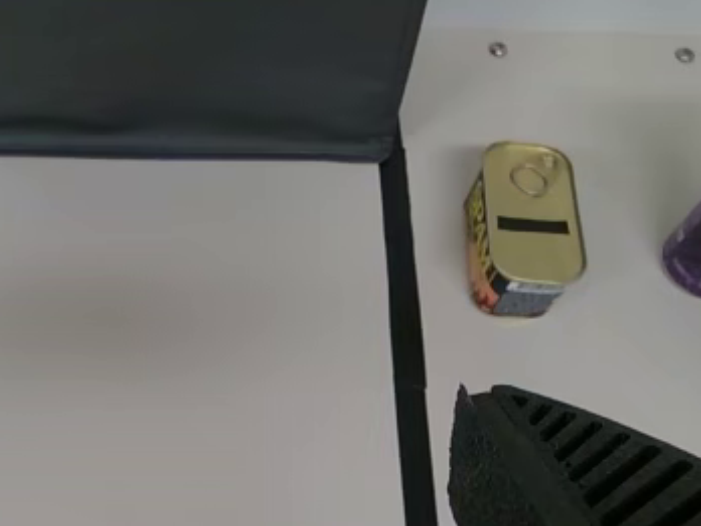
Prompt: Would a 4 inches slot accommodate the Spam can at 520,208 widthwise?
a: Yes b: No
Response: a: Yes

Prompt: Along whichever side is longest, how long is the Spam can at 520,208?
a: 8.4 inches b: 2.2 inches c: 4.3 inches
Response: c: 4.3 inches

